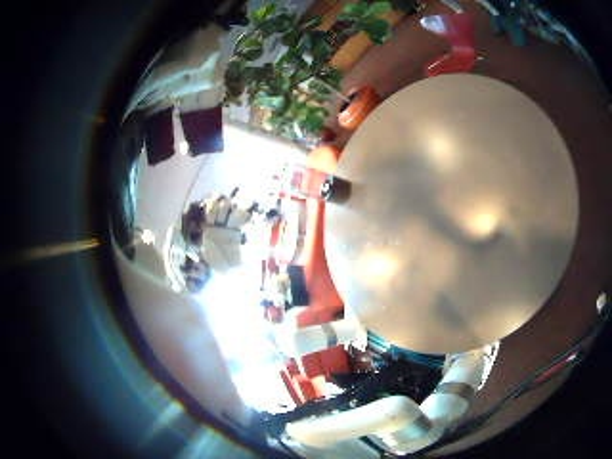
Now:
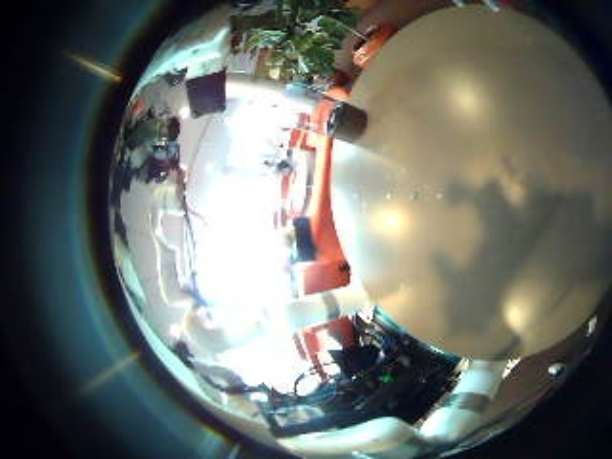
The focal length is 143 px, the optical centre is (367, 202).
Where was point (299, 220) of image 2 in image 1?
[292, 268]
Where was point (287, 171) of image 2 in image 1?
[277, 219]
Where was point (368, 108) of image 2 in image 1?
[354, 178]
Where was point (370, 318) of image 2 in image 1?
[364, 346]
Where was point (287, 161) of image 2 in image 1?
[277, 210]
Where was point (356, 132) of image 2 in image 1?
[345, 197]
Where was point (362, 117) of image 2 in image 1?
[349, 185]
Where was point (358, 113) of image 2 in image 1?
[346, 183]
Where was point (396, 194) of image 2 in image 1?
[374, 243]
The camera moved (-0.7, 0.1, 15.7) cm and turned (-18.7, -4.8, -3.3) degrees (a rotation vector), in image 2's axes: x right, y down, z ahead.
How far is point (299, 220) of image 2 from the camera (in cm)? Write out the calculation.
Same point in image 1: (292, 268)
Lens distortion: too large to triangulate
Depth ≈ 109.3 cm
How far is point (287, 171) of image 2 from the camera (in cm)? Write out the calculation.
Same point in image 1: (277, 219)
Lens distortion: too large to triangulate
Depth ≈ 421.9 cm
